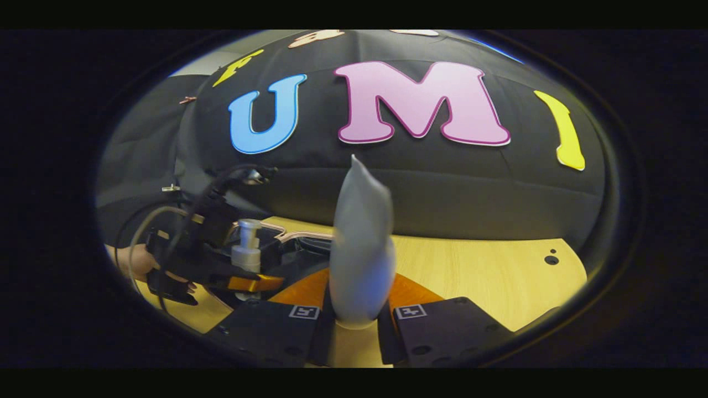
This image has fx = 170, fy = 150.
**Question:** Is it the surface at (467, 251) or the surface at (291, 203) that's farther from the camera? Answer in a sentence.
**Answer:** In terms of distance to the camera, between the surface at (467, 251) and the surface at (291, 203) the larger belongs to the surface at (291, 203).

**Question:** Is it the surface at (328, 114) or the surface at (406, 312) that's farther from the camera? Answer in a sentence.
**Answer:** In terms of distance to the camera, between the surface at (328, 114) and the surface at (406, 312) the larger belongs to the surface at (328, 114).

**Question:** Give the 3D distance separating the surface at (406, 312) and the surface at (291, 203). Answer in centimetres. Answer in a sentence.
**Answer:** The real-world distance between the surface at (406, 312) and the surface at (291, 203) is approximately 51 cm.

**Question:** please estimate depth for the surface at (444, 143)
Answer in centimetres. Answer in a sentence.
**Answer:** From the lens, the surface at (444, 143) is about 28 cm away.

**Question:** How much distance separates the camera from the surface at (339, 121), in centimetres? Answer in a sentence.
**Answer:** The distance from the camera to the surface at (339, 121) is 32 cm.

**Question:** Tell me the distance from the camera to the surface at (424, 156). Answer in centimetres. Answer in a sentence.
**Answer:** From where the picture was taken, the surface at (424, 156) is about 31 cm away.

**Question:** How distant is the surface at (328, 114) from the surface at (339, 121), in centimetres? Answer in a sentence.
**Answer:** The estimated distance from the surface at (328, 114) to the surface at (339, 121) is 3 cm.

